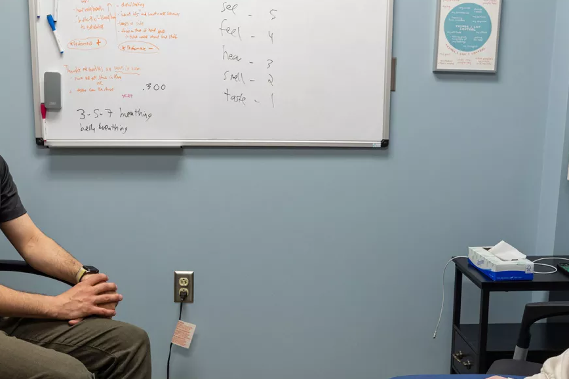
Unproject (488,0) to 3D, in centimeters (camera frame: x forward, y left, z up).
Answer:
(192, -78, 73)

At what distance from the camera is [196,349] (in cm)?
208

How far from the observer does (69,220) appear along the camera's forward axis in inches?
78.8

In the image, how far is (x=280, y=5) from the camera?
1909mm

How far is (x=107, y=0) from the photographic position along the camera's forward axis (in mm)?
1880

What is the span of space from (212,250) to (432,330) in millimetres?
987

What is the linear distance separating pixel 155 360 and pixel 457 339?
1221mm

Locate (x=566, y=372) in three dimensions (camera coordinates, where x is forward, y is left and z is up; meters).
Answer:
(1.07, -0.60, -0.39)

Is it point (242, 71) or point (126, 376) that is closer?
point (126, 376)

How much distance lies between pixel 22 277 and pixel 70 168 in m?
0.49

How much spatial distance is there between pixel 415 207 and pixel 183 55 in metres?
1.10

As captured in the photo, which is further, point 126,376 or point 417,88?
point 417,88

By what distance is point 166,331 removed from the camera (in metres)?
2.07

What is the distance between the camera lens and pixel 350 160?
2012 millimetres

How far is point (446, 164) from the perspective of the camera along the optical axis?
2.04m

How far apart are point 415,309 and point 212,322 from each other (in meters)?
0.85

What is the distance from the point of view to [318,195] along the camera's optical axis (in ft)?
6.65

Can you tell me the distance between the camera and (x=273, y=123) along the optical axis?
6.46ft

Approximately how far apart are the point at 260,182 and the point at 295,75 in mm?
442

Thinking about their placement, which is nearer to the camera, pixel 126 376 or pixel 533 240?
pixel 126 376

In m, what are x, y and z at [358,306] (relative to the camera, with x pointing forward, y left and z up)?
(2.09, -0.31, -0.49)
